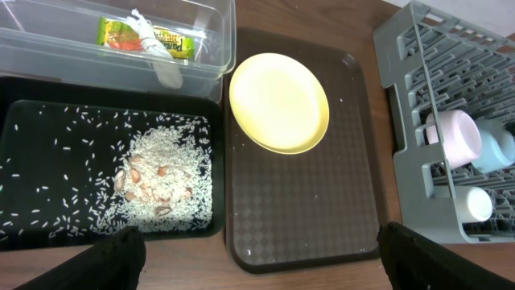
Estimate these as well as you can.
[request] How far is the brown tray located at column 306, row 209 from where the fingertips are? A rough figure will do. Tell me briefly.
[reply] The gap is 34 centimetres.
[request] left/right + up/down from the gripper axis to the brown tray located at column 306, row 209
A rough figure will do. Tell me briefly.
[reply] The gripper should go 8 centimetres right and 21 centimetres down.
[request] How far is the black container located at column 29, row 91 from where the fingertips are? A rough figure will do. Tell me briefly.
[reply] The gap is 36 centimetres.
